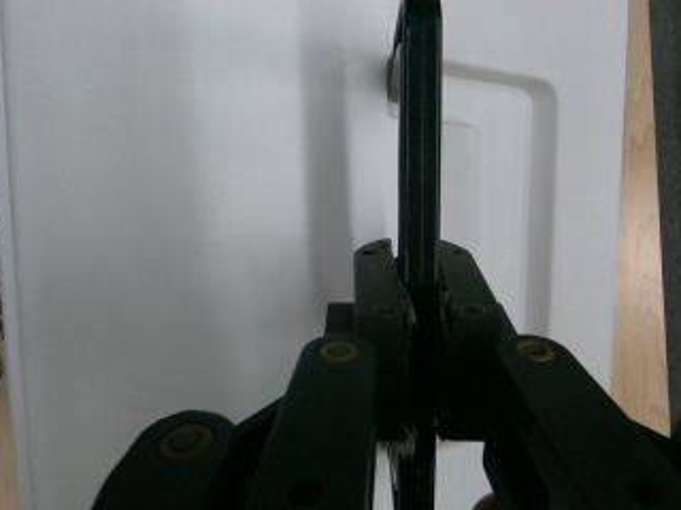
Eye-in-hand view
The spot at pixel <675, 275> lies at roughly 1.143 metres from the camera.
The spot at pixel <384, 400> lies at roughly 0.078 metres from the camera.
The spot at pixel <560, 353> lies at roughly 0.071 metres from the camera.
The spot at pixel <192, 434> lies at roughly 0.061 metres from the camera.
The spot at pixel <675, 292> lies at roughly 1.148 metres from the camera.
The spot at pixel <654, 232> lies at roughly 0.383 metres from the camera.
